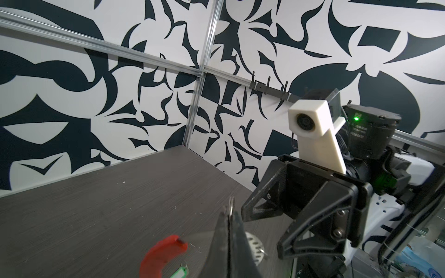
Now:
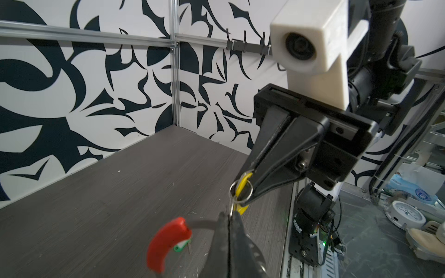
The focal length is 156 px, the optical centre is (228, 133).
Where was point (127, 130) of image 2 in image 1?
[139, 142]
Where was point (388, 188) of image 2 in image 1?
[398, 261]
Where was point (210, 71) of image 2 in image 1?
[229, 103]
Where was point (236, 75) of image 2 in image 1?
[253, 112]
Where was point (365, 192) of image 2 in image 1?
[373, 260]
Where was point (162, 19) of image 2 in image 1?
[196, 51]
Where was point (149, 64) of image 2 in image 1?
[175, 86]
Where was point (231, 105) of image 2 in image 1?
[243, 138]
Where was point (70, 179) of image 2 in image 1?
[74, 180]
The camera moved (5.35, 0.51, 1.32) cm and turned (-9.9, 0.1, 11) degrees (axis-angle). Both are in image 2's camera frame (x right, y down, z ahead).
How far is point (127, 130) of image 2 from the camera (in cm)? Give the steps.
Same point in image 1: (139, 142)
Lens distortion: small
Without the rotation = (139, 142) rotated by (9.9, -0.1, -11) degrees = (140, 132)
Shift in x = 140 − 127 = 13 px
Pixels from centre = 140 − 228 = -88 px
Depth = (focal length × move right − pixels from centre × move ahead) ÷ shift = (156 × 5.35 − (-88) × 1.32) ÷ 13 = (834.6 − (-116.16)) ÷ 13 = 950.76 ÷ 13 = 73.1 cm
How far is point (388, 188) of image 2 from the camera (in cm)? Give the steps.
Same point in image 1: (398, 261)
Lens distortion: small, but non-square pixels can throw off triangulation
Depth by eye ≈ 61.9 cm
